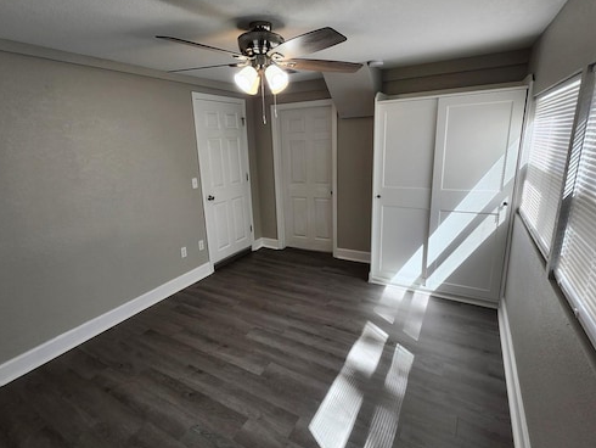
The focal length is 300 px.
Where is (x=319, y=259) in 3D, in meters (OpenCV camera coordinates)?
(0.27, 0.47, 4.07)

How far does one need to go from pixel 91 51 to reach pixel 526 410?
356 cm

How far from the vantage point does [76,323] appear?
2436mm

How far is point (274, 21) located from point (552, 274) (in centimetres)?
196

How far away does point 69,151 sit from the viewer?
228 centimetres

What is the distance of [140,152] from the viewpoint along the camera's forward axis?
2785 millimetres

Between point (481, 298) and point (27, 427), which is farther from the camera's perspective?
point (481, 298)

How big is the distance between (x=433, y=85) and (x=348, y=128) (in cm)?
98

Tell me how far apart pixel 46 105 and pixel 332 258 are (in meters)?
3.31

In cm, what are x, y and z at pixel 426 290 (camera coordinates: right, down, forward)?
(128, 67, 314)

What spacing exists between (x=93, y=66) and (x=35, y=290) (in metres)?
1.78

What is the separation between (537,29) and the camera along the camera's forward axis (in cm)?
214

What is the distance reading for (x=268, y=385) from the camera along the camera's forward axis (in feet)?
6.63

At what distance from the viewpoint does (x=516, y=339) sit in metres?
2.02

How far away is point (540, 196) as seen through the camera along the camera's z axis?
1.92 metres

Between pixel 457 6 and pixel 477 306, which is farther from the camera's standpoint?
pixel 477 306

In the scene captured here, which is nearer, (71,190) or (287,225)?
(71,190)

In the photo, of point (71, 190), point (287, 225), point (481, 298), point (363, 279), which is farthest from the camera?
point (287, 225)

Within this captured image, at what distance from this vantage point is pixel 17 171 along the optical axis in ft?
6.59

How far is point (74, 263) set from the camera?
94.3 inches

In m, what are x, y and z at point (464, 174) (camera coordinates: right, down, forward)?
(1.46, -0.44, 2.74)

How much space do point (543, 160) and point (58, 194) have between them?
3395 millimetres

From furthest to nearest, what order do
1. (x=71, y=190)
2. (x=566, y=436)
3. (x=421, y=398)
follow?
(x=71, y=190), (x=421, y=398), (x=566, y=436)
